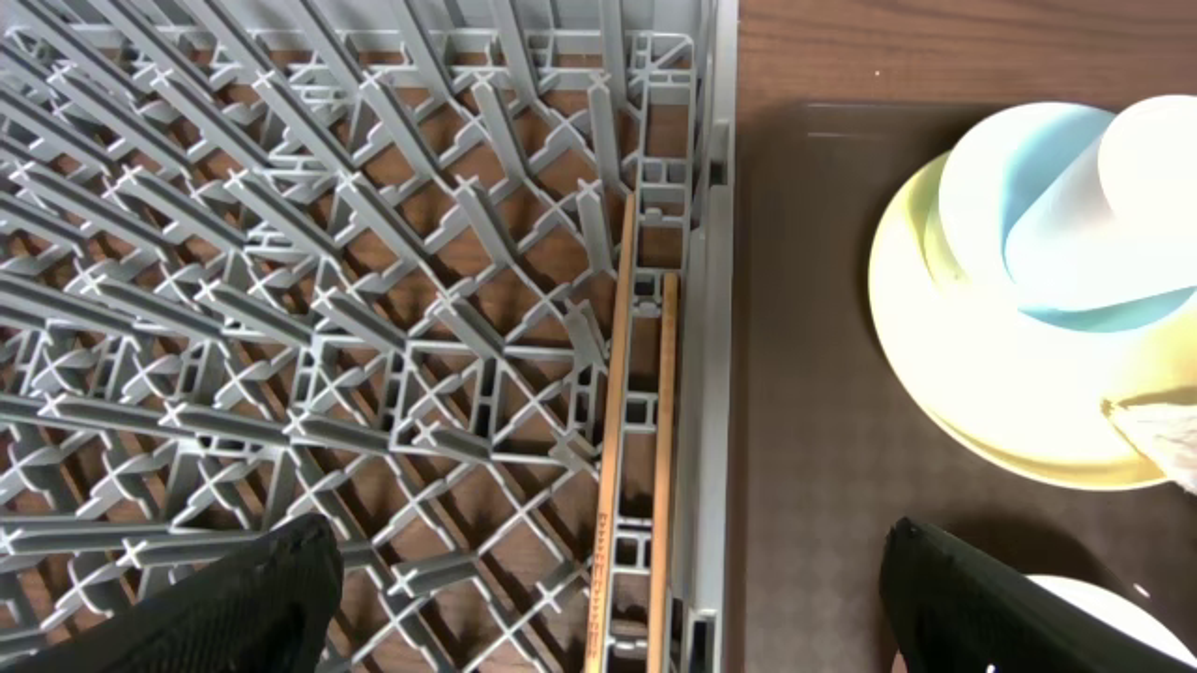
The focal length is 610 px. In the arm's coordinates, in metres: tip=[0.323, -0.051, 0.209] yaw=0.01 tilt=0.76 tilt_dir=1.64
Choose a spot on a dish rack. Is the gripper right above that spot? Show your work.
Dish rack: pixel (318, 178)
Where the gripper would land: (623, 536)
Gap right in the image ≈ -0.182 m
Gap up in the image ≈ 0.200 m
Image right, in the arm's axes = (cos(yaw), sin(yaw)) = (cos(0.01), sin(0.01)) = (1.000, 0.010)
Image up, in the arm's axes = (-sin(yaw), cos(yaw)) = (-0.010, 1.000)
Move = gap right · image right + gap up · image up = -0.182 · (1.000, 0.010) + 0.200 · (-0.010, 1.000) = (-0.184, 0.198) m
Target = tip + move = (0.323, -0.051) + (-0.184, 0.198) = (0.139, 0.147) m
Distance to move = √((-0.184)² + 0.198²) = 0.270 m
Lined up (within 0.02 m)? 0.270 ≥ 0.02, so no
